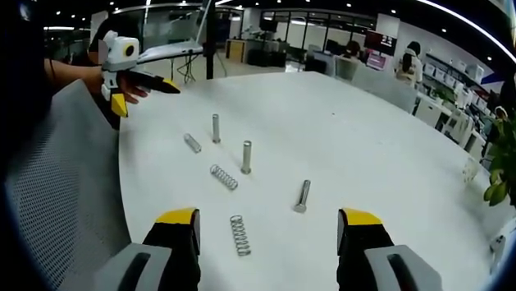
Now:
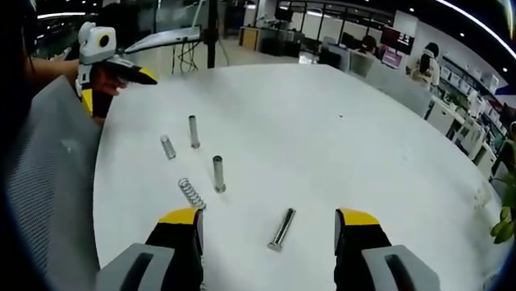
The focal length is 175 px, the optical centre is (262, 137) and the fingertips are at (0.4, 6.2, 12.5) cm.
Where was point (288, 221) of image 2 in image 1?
[306, 189]
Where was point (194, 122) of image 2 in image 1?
[217, 120]
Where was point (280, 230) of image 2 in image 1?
[302, 194]
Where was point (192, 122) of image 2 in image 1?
[215, 120]
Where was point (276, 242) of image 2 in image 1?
[300, 203]
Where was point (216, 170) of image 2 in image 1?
[244, 154]
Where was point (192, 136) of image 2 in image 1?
[214, 132]
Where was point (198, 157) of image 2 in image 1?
[221, 150]
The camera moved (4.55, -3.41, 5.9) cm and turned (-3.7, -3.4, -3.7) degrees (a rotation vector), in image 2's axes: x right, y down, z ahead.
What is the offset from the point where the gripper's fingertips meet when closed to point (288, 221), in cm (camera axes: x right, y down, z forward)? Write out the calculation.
Same point in image 1: (306, 189)
Lens distortion: too large to triangulate
Estimated depth: about 19.2 cm
Right of the camera: about 3.2 cm
Down from the camera: about 10.2 cm
From the fingertips = (right, down, depth) - fingertips = (3.2, 10.2, 19.2) - (0.4, 6.2, 12.5) = (2.8, 4.0, 6.7) cm
Between the fingers? no
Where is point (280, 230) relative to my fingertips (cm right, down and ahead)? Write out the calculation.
Same point in image 1: (302, 194)
Lens distortion: too large to triangulate
Estimated depth: about 18.2 cm
Right of the camera: about 2.2 cm
Down from the camera: about 10.8 cm
From the fingertips = (right, down, depth) - fingertips = (2.2, 10.8, 18.2) - (0.4, 6.2, 12.5) = (1.8, 4.6, 5.7) cm
Between the fingers? no
